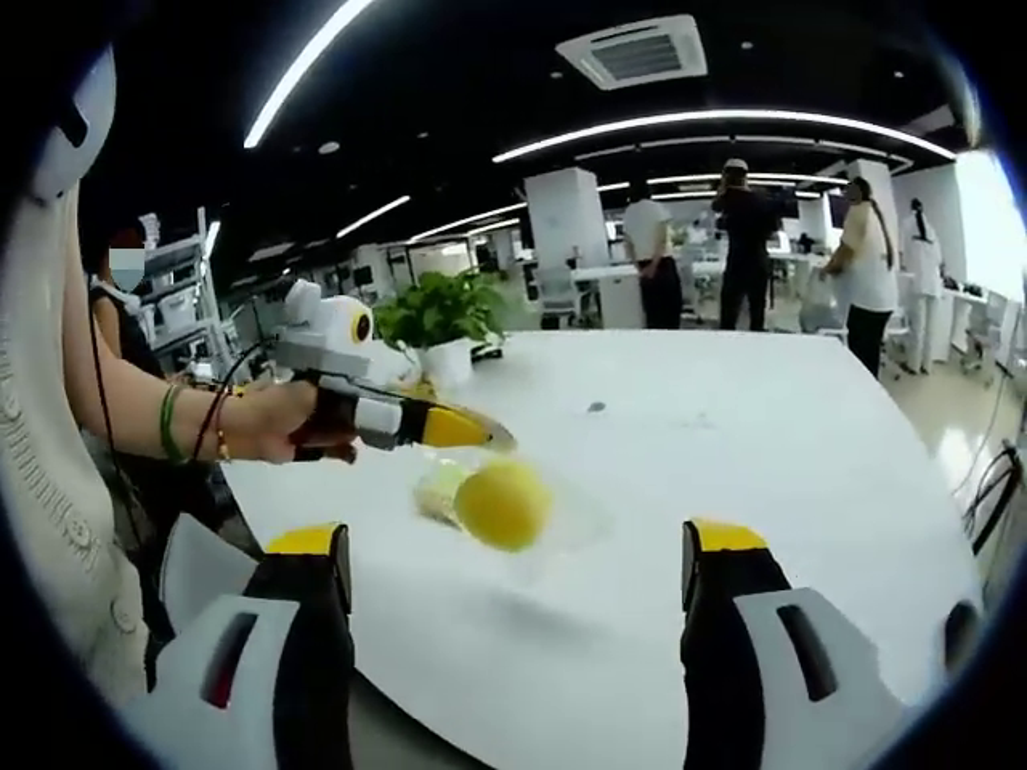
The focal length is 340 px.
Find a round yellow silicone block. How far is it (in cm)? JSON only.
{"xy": [504, 501], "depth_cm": 23.1}
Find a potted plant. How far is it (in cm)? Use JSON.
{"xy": [446, 312], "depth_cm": 85.4}
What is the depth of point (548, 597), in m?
0.29
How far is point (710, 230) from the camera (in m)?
4.94
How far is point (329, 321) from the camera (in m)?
0.23
